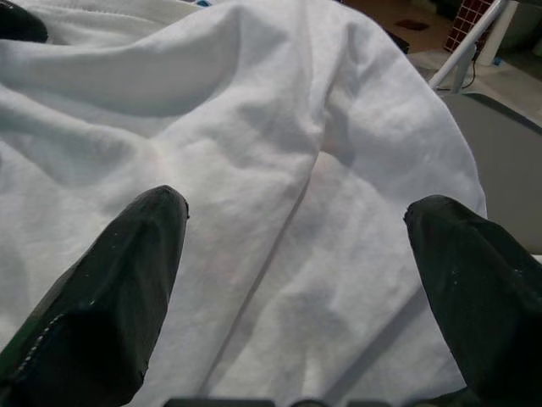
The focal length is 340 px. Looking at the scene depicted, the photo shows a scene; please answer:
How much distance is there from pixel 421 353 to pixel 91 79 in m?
0.200

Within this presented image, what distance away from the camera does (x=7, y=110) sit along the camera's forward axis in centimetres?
14.0

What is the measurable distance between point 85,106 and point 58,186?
3.6cm

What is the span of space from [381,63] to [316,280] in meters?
0.110

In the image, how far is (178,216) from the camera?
0.095 metres

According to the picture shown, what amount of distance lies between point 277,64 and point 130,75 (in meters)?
0.063

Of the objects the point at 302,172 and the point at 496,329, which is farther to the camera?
the point at 302,172

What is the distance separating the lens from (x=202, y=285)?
13.3 cm

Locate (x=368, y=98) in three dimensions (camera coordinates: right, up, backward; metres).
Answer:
(0.047, 0.049, -0.163)

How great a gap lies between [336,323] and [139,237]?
0.113 m

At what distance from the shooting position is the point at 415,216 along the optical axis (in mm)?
98

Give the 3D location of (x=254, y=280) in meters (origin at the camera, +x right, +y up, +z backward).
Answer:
(-0.007, -0.032, -0.137)

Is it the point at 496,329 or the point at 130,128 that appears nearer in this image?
the point at 496,329

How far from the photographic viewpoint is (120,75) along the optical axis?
0.465 ft

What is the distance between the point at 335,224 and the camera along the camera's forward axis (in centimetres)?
15.7

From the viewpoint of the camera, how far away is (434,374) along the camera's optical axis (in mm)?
178

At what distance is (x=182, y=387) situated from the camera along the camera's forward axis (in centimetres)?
13.3

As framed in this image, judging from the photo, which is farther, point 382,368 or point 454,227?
point 382,368

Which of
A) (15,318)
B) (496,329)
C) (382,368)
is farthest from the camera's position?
(382,368)

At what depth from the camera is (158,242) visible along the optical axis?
0.078 m

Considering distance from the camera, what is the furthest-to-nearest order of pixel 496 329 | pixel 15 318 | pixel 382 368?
pixel 382 368 > pixel 15 318 > pixel 496 329

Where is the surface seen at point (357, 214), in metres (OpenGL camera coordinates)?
(0.041, -0.007, -0.162)

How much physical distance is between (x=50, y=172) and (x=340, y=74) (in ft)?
0.441
